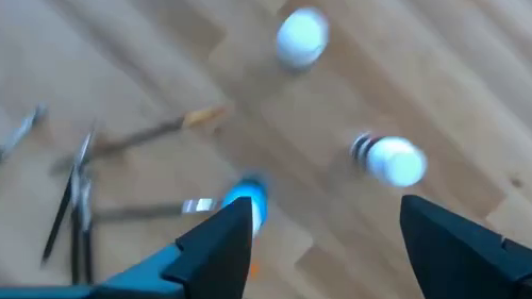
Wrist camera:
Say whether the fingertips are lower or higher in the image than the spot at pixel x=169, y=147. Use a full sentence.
The fingertips are lower in the image.
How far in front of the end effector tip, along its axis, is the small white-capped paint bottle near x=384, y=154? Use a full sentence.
The remaining forward travel before the fingers are even with the small white-capped paint bottle near x=384, y=154 is 5.2 in.
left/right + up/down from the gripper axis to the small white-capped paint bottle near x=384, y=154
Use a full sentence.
The in-plane displacement from the gripper axis to the small white-capped paint bottle near x=384, y=154 amounts to 1.9 in to the right and 1.4 in down.
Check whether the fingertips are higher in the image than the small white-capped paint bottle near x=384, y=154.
No.
